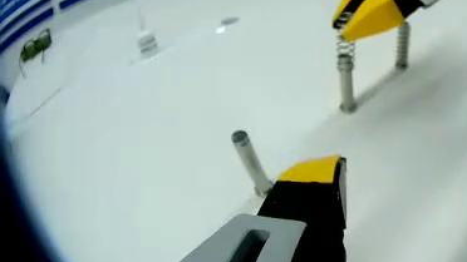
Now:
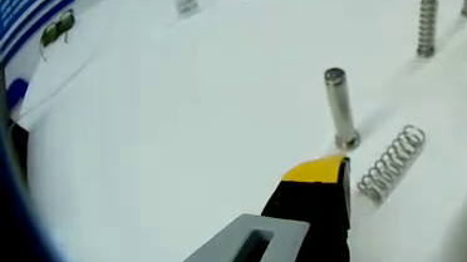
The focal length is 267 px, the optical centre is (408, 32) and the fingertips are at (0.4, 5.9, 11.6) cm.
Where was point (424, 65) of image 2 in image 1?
[348, 120]
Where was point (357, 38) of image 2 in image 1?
[290, 90]
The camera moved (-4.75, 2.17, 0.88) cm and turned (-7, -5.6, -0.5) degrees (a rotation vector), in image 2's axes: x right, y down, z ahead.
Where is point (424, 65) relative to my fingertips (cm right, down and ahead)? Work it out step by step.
In image 1: (348, 120)
Lens distortion: too large to triangulate
Depth ≈ 23.2 cm
Right of the camera = (x − centre x) × depth / focal length = (424 − 408) × 23.2 / 267 = 1.4 cm
Down from the camera = (y − centre y) × depth / focal length = (65 − 32) × 23.2 / 267 = 2.9 cm
Offset = (right, down, depth) − fingertips = (1.4, 2.9, 23.2) − (0.4, 5.9, 11.6) = (1.0, -3.0, 11.6) cm
Between the fingers? no
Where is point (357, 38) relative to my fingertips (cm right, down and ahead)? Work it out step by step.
In image 1: (290, 90)
Lens distortion: too large to triangulate
Depth ≈ 26.7 cm
Right of the camera = (x − centre x) × depth / focal length = (357 − 408) × 26.7 / 267 = -5.1 cm
Down from the camera = (y − centre y) × depth / focal length = (38 − 32) × 26.7 / 267 = 0.6 cm
Offset = (right, down, depth) − fingertips = (-5.1, 0.6, 26.7) − (0.4, 5.9, 11.6) = (-5.5, -5.3, 15.1) cm
Between the fingers? no
